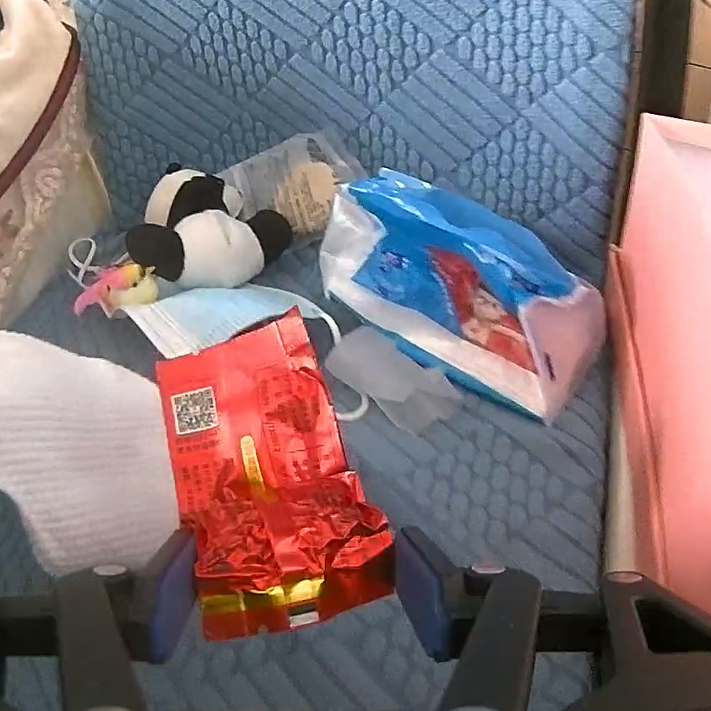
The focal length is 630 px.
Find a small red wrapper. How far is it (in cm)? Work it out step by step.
Position in the image: (294, 547)
Edge pixels: (181, 514), (343, 450)
Apparent size = √((343 - 181)² + (514 - 450)²) = 174 px
Real size ≈ 3.8 cm
Distance from the camera = focal length × real size / apparent size = 630 × 3.8 / 174 = 13.8 cm
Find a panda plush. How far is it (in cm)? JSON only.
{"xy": [196, 238], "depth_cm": 34.3}
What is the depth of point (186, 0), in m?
0.330
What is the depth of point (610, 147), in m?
0.289
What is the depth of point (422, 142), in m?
0.348
